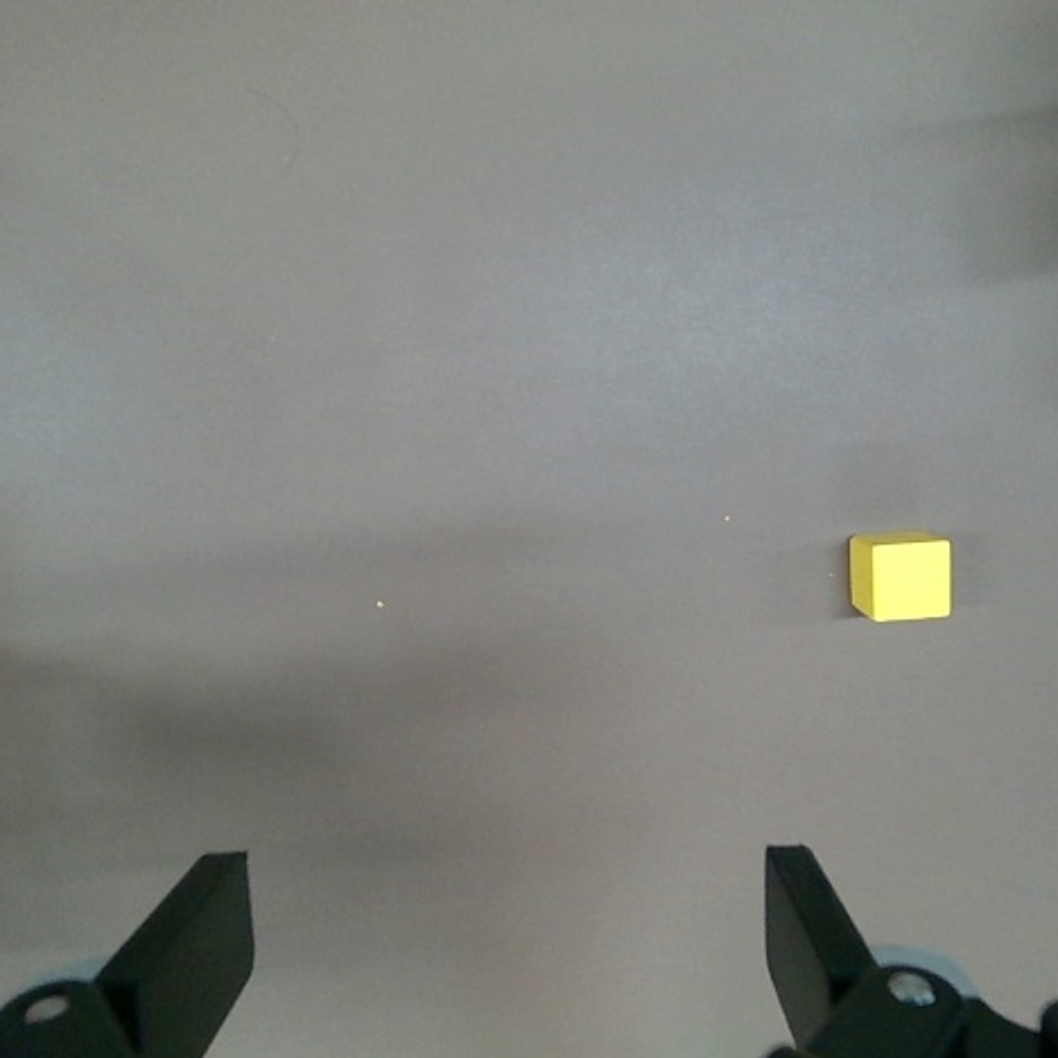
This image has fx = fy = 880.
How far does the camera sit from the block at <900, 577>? 553 mm
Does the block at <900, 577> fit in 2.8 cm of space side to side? Nope
